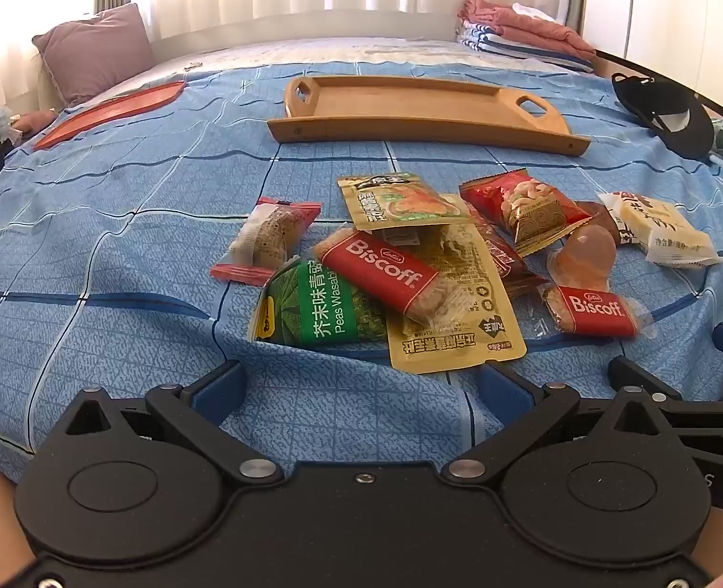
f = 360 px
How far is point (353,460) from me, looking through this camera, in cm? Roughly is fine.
12 cm
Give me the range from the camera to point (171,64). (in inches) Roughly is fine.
44 in
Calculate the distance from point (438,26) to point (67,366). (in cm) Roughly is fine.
185 cm
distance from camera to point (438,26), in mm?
1327 mm
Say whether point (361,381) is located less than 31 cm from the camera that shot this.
Yep
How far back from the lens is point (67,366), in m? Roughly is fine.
0.14 m
